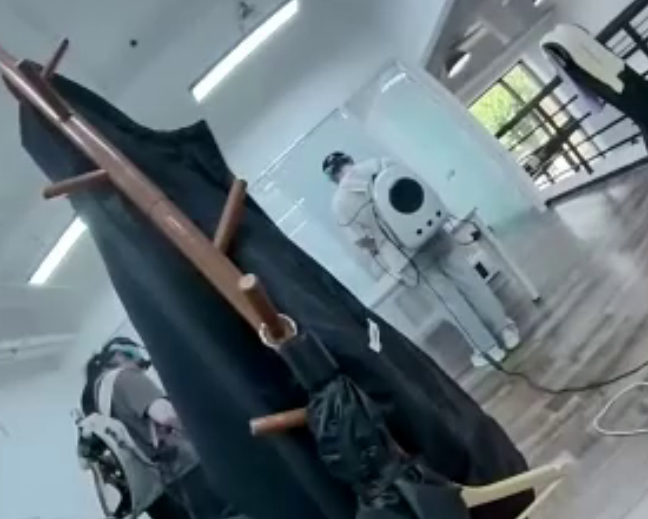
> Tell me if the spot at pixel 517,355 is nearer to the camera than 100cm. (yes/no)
no
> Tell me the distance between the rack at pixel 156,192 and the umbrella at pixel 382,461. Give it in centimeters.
Close to 39.8cm.
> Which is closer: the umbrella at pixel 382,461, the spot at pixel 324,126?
Pretty sure it's the umbrella at pixel 382,461.
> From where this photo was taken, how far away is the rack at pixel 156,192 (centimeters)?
Looks like 41.8cm.
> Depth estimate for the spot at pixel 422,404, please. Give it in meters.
Somewhere near 0.414m.
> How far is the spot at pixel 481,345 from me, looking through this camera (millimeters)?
Looks like 2344mm.
